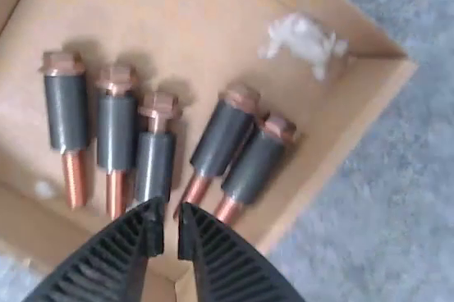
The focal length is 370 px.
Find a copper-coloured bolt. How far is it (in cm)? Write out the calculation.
Position in the image: (75, 180)
Edges: (61, 51), (73, 208)
Span in the image = sqrt((73 - 61)^2 + (208 - 51)^2) = 157 px
Physical span ≈ 7.5 cm
Depth = focal length * physical span / span in the image = 370 * 7.5 / 157 = 17.7 cm
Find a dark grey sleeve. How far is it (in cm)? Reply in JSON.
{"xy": [64, 114], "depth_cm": 16.5}
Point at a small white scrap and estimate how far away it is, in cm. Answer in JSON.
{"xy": [301, 36], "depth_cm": 16.3}
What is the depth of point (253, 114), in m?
0.170
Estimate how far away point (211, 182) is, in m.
0.185
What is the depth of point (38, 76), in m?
0.178
